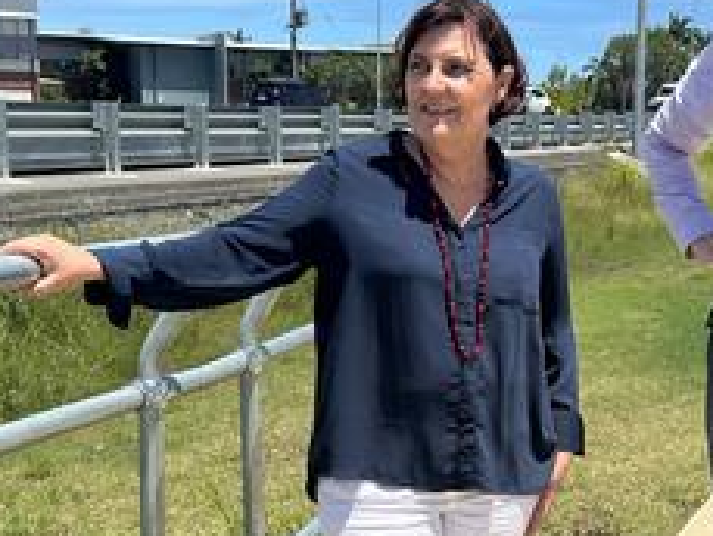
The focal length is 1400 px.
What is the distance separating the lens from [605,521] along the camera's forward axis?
5.26 meters

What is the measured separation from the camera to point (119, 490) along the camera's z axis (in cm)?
606

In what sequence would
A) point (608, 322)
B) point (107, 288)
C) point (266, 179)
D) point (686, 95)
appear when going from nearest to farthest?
point (107, 288), point (686, 95), point (608, 322), point (266, 179)

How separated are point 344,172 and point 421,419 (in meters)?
0.44

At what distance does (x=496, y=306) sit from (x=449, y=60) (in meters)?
0.43

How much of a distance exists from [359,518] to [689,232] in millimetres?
1092

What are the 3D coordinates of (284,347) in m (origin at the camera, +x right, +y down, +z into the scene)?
(-0.18, 0.20, 3.64)

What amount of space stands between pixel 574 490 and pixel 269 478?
131 centimetres

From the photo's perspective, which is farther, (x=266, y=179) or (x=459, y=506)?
(x=266, y=179)

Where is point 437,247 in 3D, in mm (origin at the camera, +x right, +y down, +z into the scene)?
(136, -34, 2319)

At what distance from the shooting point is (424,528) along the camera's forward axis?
91.8 inches

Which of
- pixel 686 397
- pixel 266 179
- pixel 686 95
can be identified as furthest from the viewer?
pixel 266 179

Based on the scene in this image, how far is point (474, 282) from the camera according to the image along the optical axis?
2328mm

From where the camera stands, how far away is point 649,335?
9.68m

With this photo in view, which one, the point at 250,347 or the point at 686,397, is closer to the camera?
the point at 250,347

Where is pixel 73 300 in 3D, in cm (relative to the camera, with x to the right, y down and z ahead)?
(-169, 19, 853)

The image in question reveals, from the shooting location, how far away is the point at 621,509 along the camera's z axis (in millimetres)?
5418

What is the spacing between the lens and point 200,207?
14826 mm

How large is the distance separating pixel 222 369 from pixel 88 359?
16.5 ft

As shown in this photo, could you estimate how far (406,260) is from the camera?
2.30m

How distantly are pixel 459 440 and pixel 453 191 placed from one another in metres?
0.42

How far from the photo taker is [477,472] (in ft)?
7.63

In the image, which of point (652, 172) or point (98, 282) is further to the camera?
point (652, 172)
